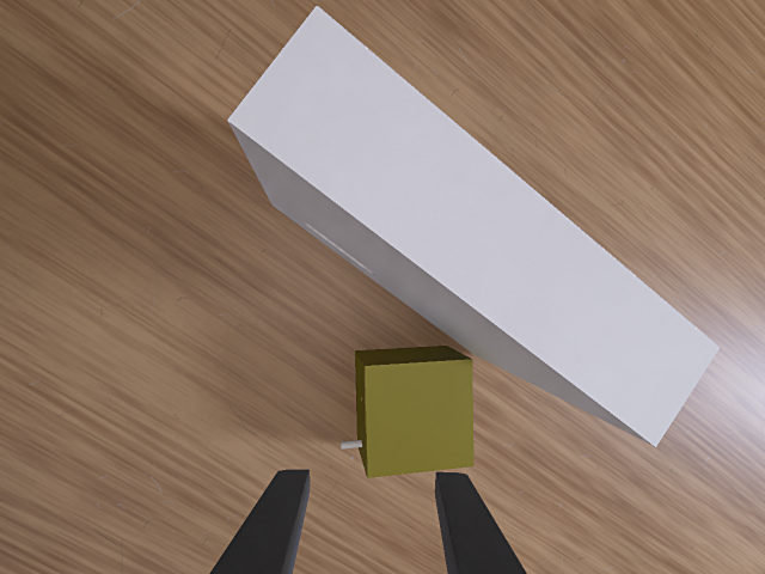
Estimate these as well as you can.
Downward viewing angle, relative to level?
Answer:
80 deg
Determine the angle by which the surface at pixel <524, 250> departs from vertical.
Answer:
90 deg
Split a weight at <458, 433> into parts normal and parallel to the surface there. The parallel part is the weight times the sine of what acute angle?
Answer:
0 deg
